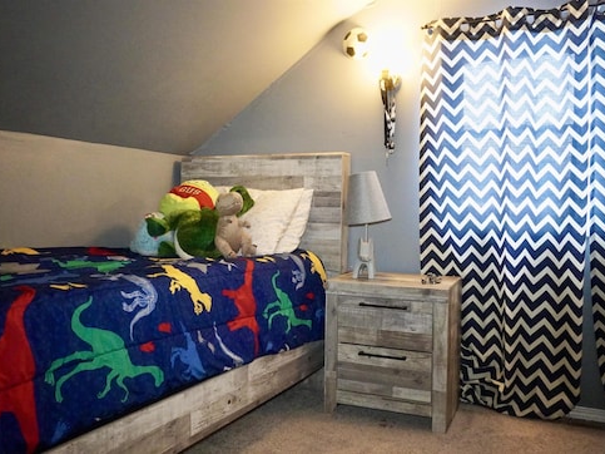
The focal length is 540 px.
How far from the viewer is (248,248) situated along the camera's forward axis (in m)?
2.38

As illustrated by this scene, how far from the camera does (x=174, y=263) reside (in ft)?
6.55

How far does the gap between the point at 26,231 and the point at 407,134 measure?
187 cm

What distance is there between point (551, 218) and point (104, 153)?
219 cm

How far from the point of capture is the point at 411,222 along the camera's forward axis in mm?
2752

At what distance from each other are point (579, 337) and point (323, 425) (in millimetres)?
1173

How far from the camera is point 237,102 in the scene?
3107mm

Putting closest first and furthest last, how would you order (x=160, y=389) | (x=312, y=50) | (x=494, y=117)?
1. (x=160, y=389)
2. (x=494, y=117)
3. (x=312, y=50)

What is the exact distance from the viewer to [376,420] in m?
2.35

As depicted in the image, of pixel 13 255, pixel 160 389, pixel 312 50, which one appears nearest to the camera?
pixel 160 389

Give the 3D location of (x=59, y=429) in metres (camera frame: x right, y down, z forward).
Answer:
(-0.57, 0.48, 1.29)

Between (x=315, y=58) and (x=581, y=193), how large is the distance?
5.05ft

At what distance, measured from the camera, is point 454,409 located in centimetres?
238

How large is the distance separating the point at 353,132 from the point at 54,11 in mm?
1530

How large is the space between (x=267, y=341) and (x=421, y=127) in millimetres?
1297

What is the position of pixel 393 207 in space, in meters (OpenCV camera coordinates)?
(0.47, -0.10, 2.79)

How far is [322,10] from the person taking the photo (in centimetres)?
274

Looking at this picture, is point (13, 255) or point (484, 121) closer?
point (13, 255)

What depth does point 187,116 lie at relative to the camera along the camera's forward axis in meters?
2.98

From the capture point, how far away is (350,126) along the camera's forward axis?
9.54 feet

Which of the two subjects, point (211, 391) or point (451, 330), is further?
point (451, 330)

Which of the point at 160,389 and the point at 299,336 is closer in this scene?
the point at 160,389

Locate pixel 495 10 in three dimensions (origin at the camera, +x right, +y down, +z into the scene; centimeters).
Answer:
(92, -103, 256)
